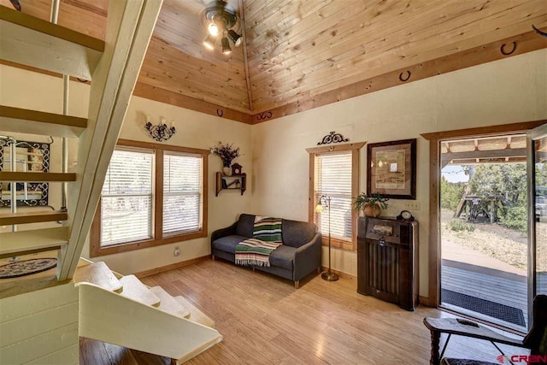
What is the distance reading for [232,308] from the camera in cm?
281

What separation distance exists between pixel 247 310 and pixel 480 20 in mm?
4206

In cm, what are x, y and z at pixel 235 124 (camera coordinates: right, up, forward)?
(-82, 125, 485)

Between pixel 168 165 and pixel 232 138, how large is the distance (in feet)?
4.72

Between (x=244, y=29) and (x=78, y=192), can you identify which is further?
(x=244, y=29)

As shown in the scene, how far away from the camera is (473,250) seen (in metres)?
3.50

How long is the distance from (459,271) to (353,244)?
1762mm

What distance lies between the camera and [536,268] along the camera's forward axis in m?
2.18

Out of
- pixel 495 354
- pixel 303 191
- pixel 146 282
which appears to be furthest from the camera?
pixel 303 191

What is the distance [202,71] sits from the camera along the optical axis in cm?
391

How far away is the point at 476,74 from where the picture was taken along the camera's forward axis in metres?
2.61

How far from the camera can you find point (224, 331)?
94.0 inches

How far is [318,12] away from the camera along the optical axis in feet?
9.62

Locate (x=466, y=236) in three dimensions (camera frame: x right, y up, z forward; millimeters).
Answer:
(2974, -831, 3465)

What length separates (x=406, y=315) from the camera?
8.73ft

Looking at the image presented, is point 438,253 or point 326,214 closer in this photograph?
point 438,253

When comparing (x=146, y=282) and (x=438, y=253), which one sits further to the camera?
(x=146, y=282)

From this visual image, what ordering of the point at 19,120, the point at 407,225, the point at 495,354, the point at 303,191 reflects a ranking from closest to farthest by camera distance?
the point at 19,120 → the point at 495,354 → the point at 407,225 → the point at 303,191

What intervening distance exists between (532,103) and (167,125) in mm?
4744

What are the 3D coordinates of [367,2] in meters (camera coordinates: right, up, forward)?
(1.11, 2.12, 2.66)

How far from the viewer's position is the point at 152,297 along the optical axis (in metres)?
2.02

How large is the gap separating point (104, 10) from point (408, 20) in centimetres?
374

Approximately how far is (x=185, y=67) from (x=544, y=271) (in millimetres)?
5089
